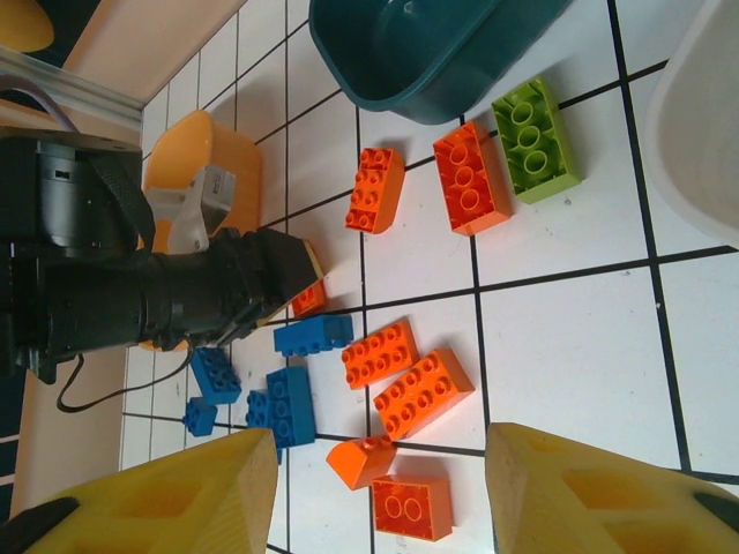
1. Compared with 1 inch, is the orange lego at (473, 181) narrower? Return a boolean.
false
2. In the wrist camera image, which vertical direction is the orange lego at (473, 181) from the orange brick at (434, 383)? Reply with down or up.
up
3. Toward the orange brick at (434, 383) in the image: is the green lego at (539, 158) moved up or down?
down
